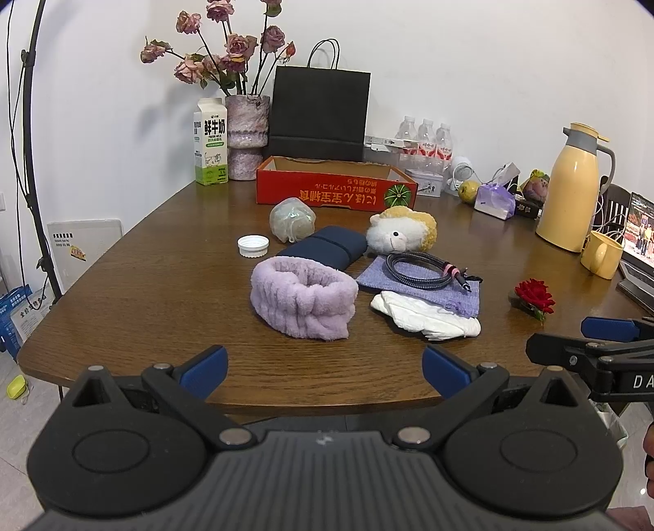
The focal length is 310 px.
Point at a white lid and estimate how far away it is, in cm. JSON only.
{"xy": [253, 246], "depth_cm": 38.9}
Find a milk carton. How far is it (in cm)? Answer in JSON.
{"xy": [209, 120], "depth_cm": 67.3}
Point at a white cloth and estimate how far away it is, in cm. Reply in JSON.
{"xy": [412, 314], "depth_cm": 28.7}
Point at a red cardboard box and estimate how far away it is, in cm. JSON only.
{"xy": [368, 187], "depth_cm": 59.8}
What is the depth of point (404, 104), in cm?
83.3
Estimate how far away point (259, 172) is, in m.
0.574
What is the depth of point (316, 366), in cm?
24.0
